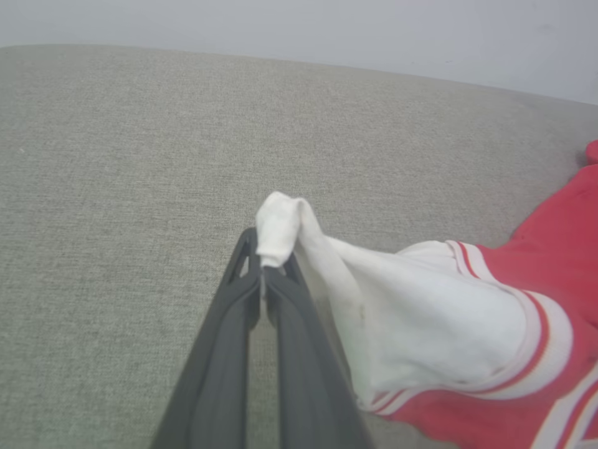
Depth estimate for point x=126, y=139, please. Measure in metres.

About 0.224 meters.

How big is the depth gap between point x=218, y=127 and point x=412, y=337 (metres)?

About 0.146 meters.

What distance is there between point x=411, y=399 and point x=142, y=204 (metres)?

About 0.180 meters.

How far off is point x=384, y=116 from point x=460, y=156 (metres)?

About 0.081 meters.

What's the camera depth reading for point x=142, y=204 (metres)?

About 0.188 meters.

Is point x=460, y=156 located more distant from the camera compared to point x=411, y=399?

Yes.

